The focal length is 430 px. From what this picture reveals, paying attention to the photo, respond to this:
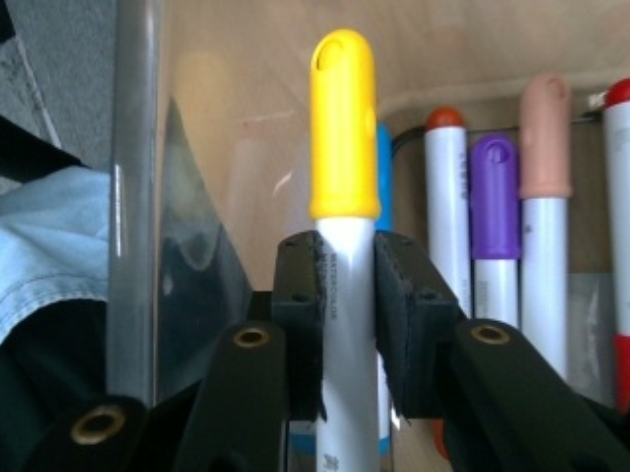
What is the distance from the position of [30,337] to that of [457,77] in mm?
251

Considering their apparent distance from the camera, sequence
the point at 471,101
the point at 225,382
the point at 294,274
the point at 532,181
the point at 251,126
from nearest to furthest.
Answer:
1. the point at 225,382
2. the point at 294,274
3. the point at 532,181
4. the point at 471,101
5. the point at 251,126

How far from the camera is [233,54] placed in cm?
21.1

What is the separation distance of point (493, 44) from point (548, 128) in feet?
0.17

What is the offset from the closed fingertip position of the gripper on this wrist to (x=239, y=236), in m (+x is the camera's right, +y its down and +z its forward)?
(-0.044, -0.006, 0.094)

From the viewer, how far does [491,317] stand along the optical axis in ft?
0.51

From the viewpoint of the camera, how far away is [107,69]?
39.36 inches

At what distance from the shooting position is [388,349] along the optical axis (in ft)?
0.29

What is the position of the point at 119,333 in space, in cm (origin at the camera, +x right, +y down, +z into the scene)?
(-3.5, 1.7, 7.5)

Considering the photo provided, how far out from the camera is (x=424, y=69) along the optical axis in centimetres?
18.7

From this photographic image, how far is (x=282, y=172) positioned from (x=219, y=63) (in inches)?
2.59

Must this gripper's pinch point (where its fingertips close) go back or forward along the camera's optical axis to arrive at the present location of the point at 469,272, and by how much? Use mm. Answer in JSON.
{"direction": "forward", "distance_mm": 49}

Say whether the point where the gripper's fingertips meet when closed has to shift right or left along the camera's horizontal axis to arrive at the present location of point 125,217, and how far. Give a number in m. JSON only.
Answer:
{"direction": "left", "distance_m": 0.041}

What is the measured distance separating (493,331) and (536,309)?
9.7 centimetres

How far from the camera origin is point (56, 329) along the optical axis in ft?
0.76

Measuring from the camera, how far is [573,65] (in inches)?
6.75

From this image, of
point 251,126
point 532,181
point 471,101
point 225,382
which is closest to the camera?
point 225,382

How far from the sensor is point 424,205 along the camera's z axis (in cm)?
18.4

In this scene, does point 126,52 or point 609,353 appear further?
point 609,353

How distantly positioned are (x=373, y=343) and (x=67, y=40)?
123.1 cm

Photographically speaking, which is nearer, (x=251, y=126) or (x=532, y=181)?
(x=532, y=181)

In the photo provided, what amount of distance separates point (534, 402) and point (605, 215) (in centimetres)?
14.2

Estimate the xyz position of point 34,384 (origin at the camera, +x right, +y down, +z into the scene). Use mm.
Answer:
(-147, 78, 221)

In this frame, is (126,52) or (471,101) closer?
(126,52)

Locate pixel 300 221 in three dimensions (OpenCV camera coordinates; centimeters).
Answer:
(-0.7, -0.7, 19.8)

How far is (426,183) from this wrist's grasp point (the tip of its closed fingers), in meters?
0.09

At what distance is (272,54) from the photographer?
206 millimetres
